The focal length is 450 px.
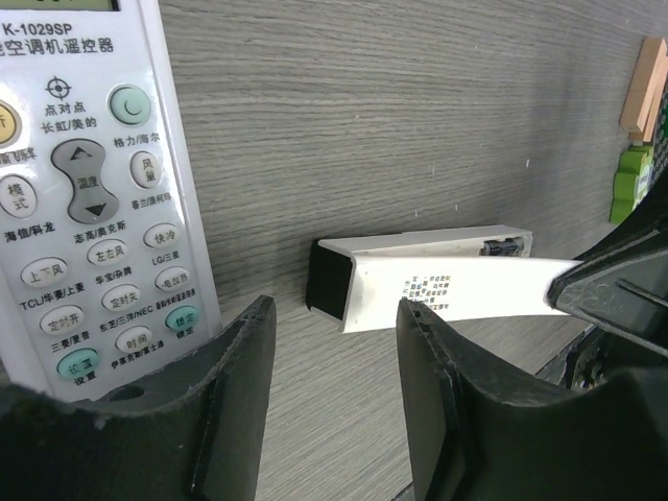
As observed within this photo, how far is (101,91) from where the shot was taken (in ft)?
0.308

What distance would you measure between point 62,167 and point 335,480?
7.55 inches

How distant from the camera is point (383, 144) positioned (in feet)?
0.611

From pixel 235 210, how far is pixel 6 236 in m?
0.067

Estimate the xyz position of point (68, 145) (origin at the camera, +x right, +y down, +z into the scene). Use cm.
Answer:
(-5.3, -2.1, 9.2)

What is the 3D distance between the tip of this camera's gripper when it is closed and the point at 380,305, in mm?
21

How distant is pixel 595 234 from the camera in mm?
413

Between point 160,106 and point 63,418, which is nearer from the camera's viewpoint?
point 63,418

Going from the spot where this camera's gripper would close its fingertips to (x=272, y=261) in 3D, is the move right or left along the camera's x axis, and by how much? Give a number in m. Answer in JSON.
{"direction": "left", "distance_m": 0.024}

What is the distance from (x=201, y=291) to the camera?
12.1 centimetres

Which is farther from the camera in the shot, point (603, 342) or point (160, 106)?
point (603, 342)

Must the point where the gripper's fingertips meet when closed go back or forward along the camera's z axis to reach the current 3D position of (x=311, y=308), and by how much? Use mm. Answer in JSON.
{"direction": "forward", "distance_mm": 25}

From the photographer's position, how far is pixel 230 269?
0.151 m

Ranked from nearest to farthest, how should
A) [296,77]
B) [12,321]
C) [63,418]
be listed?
[63,418], [12,321], [296,77]

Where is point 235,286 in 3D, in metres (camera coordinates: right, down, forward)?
(-0.033, 0.012, 0.154)

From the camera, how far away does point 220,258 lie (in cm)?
14.7

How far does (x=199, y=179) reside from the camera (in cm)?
13.6

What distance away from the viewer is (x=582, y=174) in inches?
13.91

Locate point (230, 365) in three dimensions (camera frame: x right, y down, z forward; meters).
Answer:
(-0.020, 0.022, 0.088)

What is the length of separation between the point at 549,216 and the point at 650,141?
218mm

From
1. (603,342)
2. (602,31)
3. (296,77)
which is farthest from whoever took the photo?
(603,342)

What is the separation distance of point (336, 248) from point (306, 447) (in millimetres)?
96

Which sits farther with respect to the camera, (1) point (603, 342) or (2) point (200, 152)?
(1) point (603, 342)

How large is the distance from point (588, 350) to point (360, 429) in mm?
348

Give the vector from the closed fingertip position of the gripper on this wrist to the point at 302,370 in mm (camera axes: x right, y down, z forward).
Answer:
(-16, 30, 37)

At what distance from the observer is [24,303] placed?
0.093m
